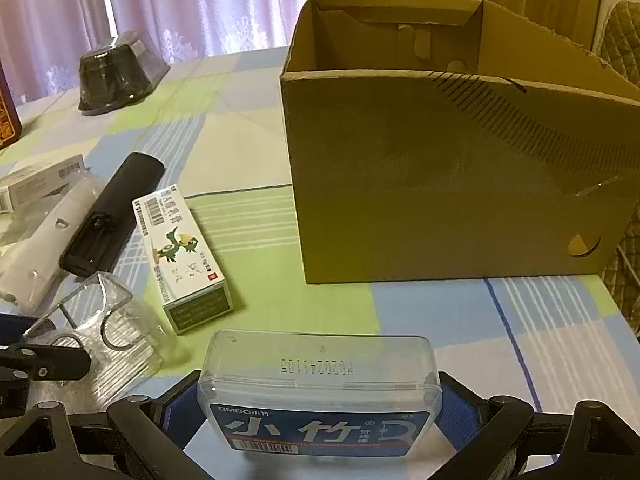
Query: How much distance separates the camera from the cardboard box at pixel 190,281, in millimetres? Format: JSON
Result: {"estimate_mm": 218}
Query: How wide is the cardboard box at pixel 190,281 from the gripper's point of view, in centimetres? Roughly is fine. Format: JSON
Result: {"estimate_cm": 4}
